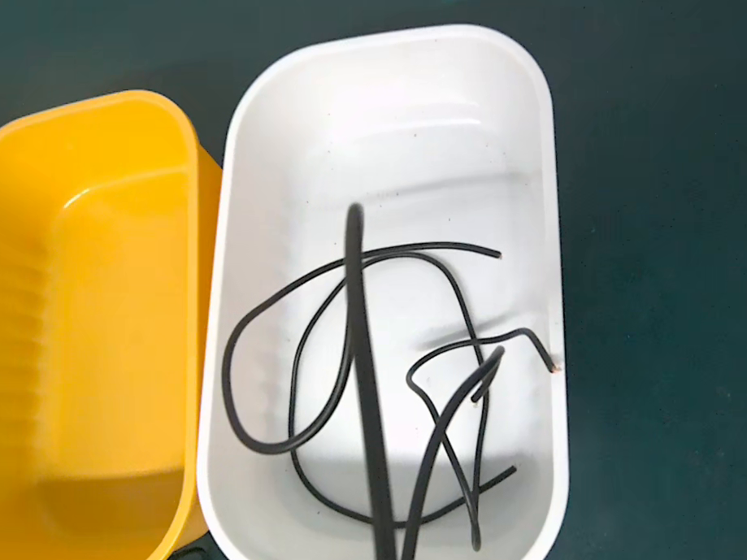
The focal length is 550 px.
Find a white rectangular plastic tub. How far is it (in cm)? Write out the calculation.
Location: (545, 203)
Opposite edges: (211, 316), (562, 316)
Size in pixels = 562 − 211 = 351 px
Real size ≈ 16.8 cm
Depth = focal length × real size / size in pixels = 550 × 16.8 / 351 = 26.3 cm
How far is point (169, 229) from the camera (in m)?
0.367
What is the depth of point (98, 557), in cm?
29.2
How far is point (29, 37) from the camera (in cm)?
44.9
